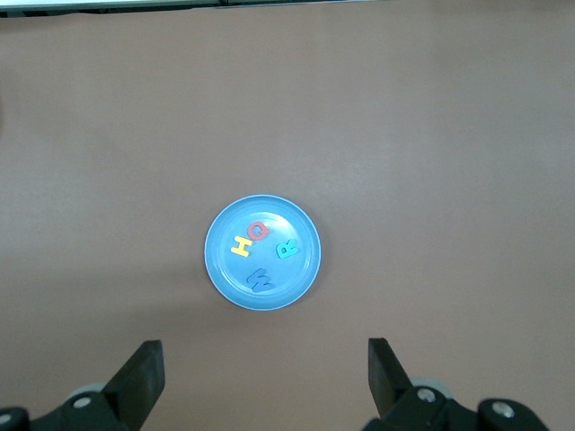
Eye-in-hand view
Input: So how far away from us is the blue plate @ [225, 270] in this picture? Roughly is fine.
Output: 606 millimetres or so.
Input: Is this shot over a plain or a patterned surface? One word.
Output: Plain
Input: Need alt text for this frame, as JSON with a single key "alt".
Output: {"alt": "Colorful toy letters on a round blue plate, with two dark gripper fingers at the bottom of the view"}
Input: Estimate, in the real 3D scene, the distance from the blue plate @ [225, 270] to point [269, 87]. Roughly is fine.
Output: About 330 millimetres, straight-line.
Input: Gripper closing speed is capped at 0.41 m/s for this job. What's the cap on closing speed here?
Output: 0.41 m/s
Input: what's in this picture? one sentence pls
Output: A gripper's two black fingers reach in from the bottom edge over a plain beige-brown surface holding a blue plate with a few colored letters on it.
